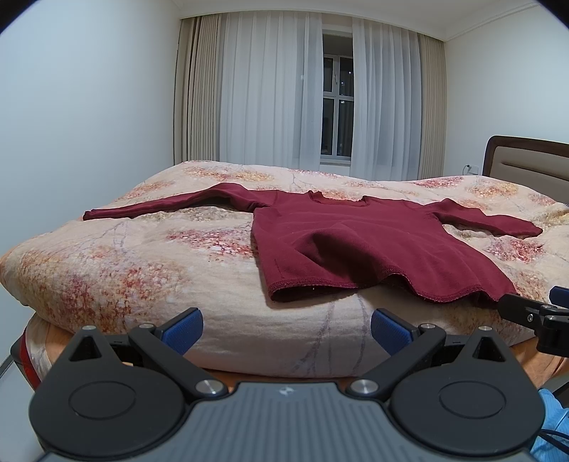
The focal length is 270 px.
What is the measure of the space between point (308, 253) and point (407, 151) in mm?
3064

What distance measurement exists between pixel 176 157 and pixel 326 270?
2951 mm

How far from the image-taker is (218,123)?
2.670 m

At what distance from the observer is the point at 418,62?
233.1 cm

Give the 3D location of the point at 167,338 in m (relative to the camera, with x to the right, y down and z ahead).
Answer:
(-0.049, 0.038, 0.097)

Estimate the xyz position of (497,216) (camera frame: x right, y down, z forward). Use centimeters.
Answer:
(62.3, -8.6, 59.2)

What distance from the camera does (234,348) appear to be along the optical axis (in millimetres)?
226

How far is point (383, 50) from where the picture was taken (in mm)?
2317

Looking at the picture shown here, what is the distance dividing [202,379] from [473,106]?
123.68 inches

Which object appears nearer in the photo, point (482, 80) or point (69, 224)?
point (69, 224)

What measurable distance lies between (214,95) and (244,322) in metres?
2.969

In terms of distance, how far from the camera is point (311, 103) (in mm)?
2614

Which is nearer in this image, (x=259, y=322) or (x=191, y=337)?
(x=191, y=337)

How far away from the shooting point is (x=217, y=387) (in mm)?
60

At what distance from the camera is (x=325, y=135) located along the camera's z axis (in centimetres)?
341.0

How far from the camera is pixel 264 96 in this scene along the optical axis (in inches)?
101.32

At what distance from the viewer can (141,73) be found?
1675 millimetres

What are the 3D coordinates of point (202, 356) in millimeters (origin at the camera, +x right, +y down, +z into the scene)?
(-79, 104, 225)

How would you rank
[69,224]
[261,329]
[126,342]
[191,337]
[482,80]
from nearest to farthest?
[126,342] < [191,337] < [261,329] < [69,224] < [482,80]

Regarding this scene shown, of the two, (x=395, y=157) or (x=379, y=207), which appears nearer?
(x=379, y=207)

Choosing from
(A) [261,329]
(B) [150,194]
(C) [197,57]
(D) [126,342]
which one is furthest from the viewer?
(C) [197,57]

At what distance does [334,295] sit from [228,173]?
0.690 meters

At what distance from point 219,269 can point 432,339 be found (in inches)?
9.39
